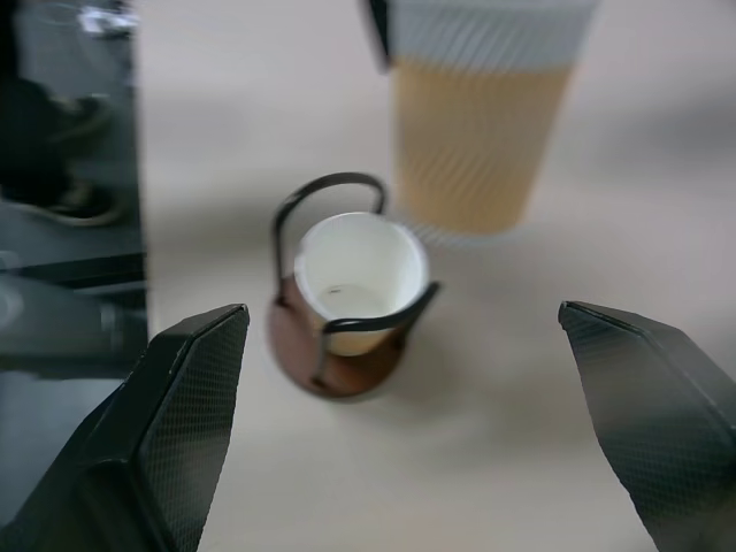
Operator: Compute the norm of the vector from the point near (483, 114) to the spot at (198, 332). Answer in cm. Roughly is fine. Number only.
Robot: 12
Operator: For my depth test, please say which of the spot at (642, 506) and the point near (483, 114) is the farther object.
Robot: point near (483, 114)
Operator: Can you estimate how far the spot at (657, 535) is from the spot at (198, 481) (cm)? Roughly is fine. Number only.
Robot: 7
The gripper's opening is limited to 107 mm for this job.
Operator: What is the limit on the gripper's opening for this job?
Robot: 107 mm
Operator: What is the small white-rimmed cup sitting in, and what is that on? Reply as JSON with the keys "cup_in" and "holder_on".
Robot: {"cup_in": "a brown holder with dark curved handles", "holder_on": "a pale tabletop"}
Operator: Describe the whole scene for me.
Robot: A gripper with two dark fingers is held open over a pale table. On the table are a small cup in a brown holder with dark curved handles and, behind it, a larger tan and whitish cup. The floor and part of someone's shoe can be seen past the table's left edge, and the picture is blurry.
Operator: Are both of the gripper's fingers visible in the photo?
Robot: Yes, one finger shows at the lower left and the other at the lower right.
